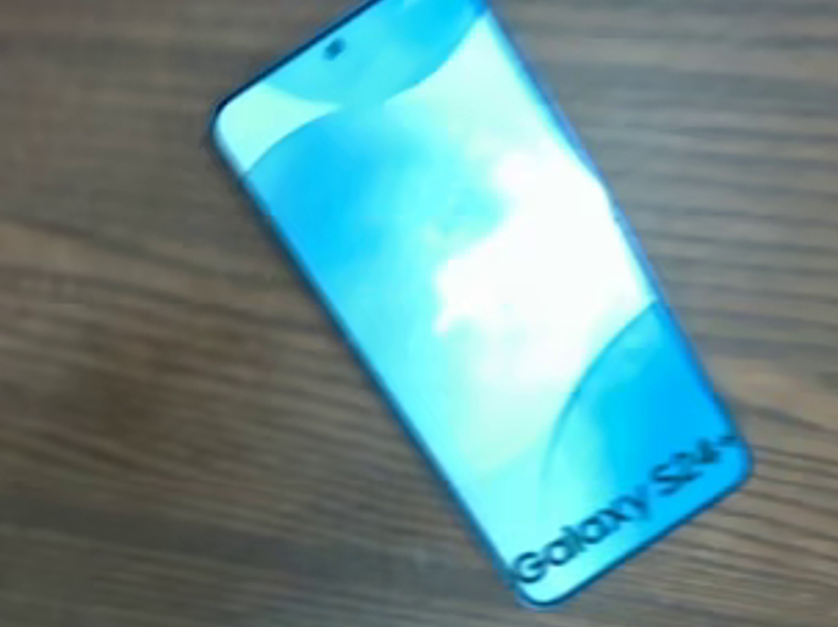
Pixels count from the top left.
For the phone, the width is 7.6 centimeters.
The phone is at a depth of 22.3 centimeters.
The longest measurement of the phone is around 15.6 centimeters.
